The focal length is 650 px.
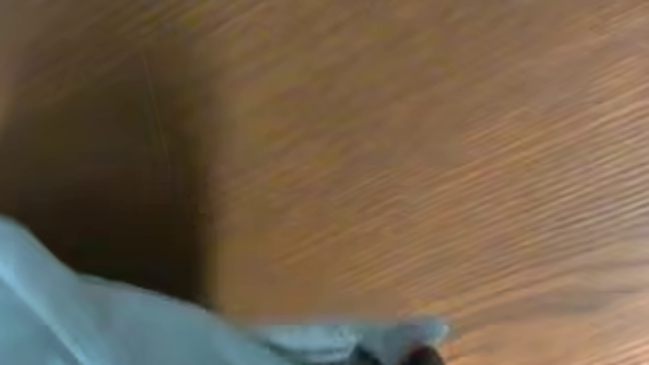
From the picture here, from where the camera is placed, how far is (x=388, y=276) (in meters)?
0.272

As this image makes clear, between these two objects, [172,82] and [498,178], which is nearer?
[498,178]

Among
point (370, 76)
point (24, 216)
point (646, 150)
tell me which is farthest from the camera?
point (24, 216)

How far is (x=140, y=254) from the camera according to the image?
304 millimetres

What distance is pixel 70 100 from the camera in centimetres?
30.5

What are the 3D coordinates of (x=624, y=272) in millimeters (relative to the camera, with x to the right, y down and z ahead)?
(117, 35, 244)

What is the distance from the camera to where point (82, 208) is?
31.0cm

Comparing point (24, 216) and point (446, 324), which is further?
point (24, 216)

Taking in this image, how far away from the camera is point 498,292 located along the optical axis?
0.852 ft

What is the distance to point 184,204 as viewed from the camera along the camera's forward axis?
29.5 centimetres

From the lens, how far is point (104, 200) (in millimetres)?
306

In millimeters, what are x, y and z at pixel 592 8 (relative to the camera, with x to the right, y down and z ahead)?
(103, -66, 235)

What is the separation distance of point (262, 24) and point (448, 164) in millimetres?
98

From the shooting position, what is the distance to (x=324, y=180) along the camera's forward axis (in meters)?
0.275

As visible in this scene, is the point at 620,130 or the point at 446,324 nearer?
the point at 620,130

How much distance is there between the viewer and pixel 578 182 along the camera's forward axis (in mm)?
245

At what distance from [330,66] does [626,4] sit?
11.9cm

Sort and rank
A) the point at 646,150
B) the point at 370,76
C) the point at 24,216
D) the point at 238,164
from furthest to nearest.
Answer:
the point at 24,216
the point at 238,164
the point at 370,76
the point at 646,150

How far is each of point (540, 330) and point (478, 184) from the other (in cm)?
6.4

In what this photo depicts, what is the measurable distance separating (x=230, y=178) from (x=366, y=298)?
3.06 inches

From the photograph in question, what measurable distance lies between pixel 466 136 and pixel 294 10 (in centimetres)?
8.8

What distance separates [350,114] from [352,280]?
0.070 m

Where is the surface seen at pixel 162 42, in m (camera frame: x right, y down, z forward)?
(-0.070, -0.062, 0.288)
